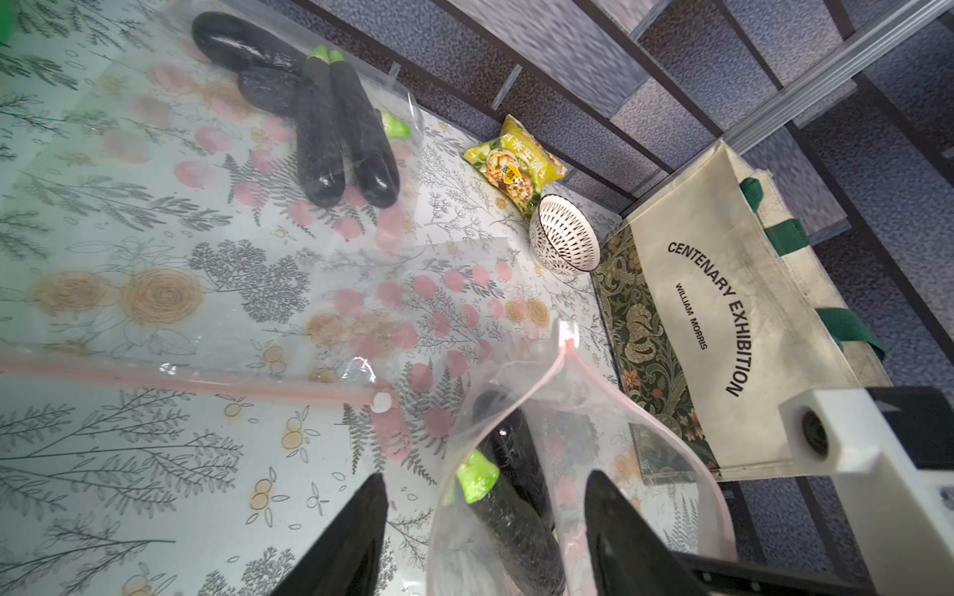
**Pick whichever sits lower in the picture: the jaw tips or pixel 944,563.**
pixel 944,563

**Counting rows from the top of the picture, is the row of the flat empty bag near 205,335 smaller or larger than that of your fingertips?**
smaller

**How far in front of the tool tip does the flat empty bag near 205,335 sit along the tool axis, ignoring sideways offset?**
around 13.4 cm

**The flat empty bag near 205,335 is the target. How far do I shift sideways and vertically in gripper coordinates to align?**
left by 19.2 cm / down by 4.0 cm

